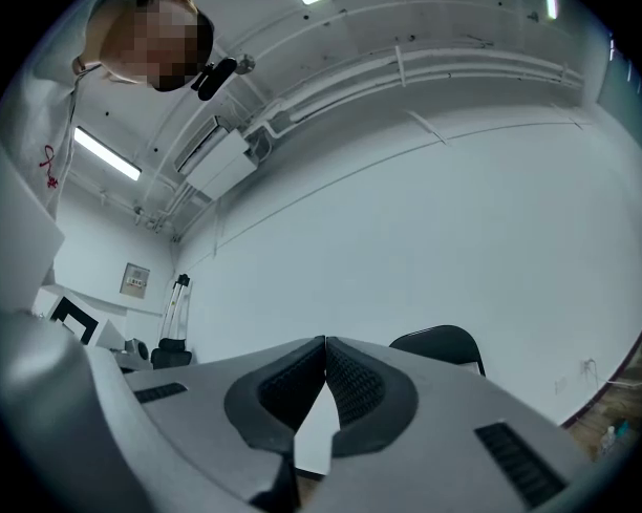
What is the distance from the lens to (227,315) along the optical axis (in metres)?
1.217

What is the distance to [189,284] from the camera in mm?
1796

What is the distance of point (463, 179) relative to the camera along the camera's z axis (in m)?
0.719

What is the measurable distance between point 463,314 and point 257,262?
1367 mm

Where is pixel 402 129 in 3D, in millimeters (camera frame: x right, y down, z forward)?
(706, -1114, 1074)

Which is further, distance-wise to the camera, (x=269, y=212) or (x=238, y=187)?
(x=238, y=187)

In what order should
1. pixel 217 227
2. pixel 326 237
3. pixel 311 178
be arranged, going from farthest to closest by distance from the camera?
pixel 217 227, pixel 311 178, pixel 326 237

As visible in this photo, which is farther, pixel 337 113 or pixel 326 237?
pixel 337 113

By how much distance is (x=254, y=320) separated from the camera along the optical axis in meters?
1.058

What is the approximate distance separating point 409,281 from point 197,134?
223.6cm

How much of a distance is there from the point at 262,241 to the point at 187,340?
159.6 cm

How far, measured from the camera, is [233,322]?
3.782ft

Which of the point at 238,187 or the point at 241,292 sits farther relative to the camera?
the point at 238,187

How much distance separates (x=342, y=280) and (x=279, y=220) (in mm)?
774

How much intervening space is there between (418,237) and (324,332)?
71.2 centimetres

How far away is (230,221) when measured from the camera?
1745 mm

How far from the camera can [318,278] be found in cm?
94.4

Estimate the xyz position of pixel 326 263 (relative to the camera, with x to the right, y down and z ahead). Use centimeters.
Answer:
(3.5, 4.5, 95.2)

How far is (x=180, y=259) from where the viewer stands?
229.6 centimetres

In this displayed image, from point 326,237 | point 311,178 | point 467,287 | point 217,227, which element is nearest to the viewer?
point 467,287

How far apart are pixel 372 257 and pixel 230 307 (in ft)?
3.986

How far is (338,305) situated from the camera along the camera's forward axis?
0.830 metres

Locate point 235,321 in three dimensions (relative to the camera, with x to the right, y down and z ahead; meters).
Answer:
(-0.694, 0.526, 1.145)
